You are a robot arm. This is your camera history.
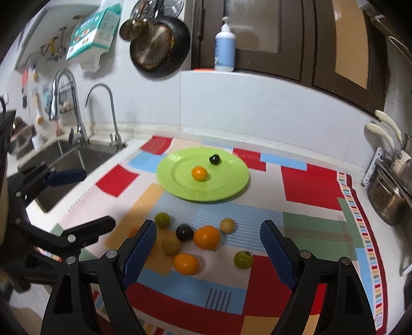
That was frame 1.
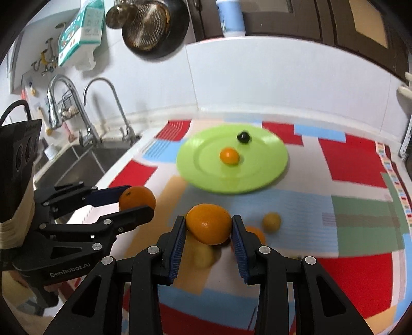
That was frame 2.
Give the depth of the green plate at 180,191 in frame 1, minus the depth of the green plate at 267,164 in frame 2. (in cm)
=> 4.5
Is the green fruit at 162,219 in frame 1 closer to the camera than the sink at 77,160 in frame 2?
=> yes
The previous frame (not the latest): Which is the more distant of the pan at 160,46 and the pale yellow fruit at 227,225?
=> pan
